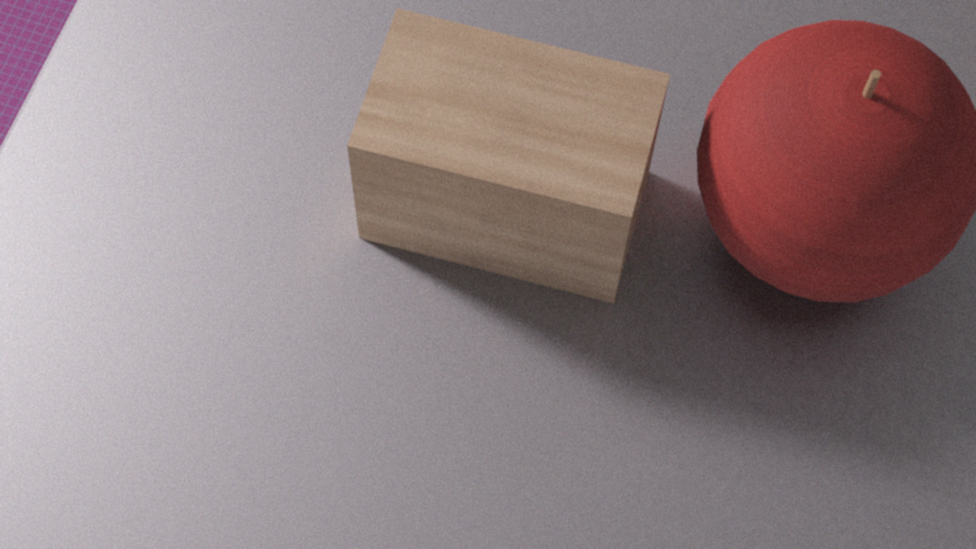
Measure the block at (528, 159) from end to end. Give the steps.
True size ≈ 8.1 cm
Edges: (358, 115), (643, 189)
Size in the image = √((643 - 358)² + (189 - 115)²) = 294 px
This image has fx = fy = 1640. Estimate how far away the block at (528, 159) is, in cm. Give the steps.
Distance from the camera = focal length × true size / size in the image = 1640 × 8.1 / 294 = 45.2 cm
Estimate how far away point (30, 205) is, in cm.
50.4
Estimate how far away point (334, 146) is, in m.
0.51
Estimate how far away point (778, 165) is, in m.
0.44
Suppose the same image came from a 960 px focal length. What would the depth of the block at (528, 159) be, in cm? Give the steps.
Distance from the camera = focal length × true size / size in the image = 960 × 8.1 / 294 = 26.4 cm
